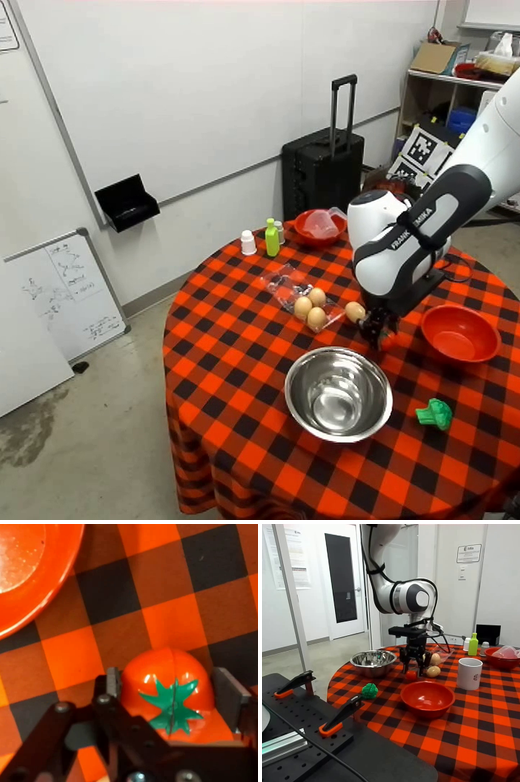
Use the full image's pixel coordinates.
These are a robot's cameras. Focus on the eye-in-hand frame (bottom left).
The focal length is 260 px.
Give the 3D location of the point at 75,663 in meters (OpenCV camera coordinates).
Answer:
(-0.042, 0.008, 0.203)

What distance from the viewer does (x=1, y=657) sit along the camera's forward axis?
0.202m

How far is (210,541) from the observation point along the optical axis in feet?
0.635

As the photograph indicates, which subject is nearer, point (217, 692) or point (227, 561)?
point (217, 692)

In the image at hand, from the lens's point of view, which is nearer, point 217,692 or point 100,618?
point 217,692

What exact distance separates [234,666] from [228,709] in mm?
67

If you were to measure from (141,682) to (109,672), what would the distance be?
2.0 cm

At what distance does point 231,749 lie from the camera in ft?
0.320

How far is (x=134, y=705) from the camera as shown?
0.150m

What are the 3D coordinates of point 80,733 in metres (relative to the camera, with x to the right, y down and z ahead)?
(-0.021, 0.035, 0.114)

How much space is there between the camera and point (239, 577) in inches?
7.72

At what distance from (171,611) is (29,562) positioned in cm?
11.3

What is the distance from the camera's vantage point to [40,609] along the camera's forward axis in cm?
14.8

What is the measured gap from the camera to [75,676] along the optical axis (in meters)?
0.204

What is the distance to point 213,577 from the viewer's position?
0.196 meters

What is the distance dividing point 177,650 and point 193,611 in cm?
5.2

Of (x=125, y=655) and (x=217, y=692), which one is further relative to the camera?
(x=125, y=655)

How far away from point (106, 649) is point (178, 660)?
0.068 meters

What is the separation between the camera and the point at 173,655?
154 mm

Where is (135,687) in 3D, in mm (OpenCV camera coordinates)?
(4, 20, 151)

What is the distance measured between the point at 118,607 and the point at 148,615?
2.4 cm
